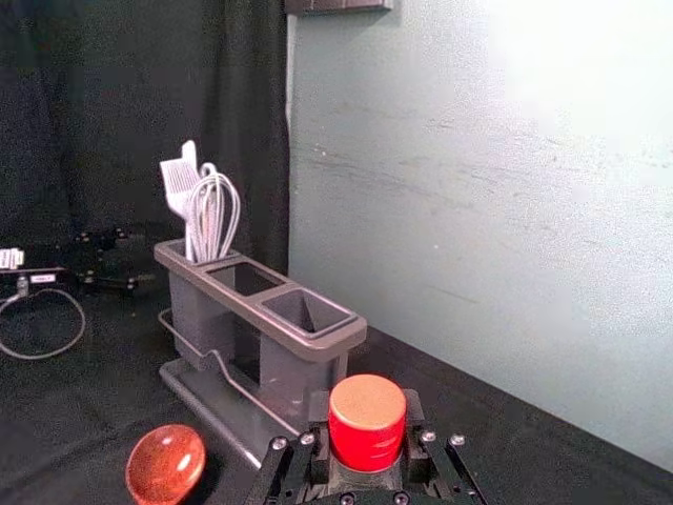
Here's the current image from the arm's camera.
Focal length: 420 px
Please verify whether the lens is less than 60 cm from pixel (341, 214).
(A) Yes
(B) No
(B)
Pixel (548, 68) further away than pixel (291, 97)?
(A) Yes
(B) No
(B)
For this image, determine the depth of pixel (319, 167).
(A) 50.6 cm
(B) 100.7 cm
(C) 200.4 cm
(B)
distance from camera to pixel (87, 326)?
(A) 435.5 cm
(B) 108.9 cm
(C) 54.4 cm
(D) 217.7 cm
(C)
